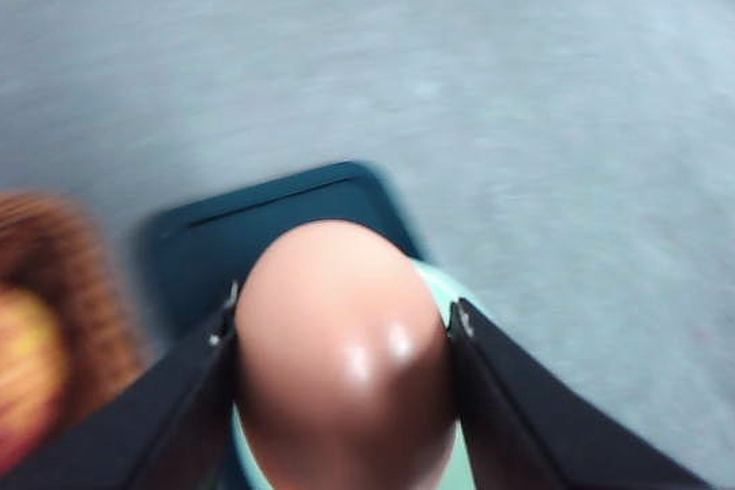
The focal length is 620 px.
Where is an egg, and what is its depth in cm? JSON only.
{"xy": [347, 388], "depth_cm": 10.2}
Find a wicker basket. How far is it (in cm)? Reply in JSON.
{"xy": [27, 240], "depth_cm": 28.7}
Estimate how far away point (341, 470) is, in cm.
10.2
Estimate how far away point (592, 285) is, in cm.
44.4
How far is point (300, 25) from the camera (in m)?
0.49
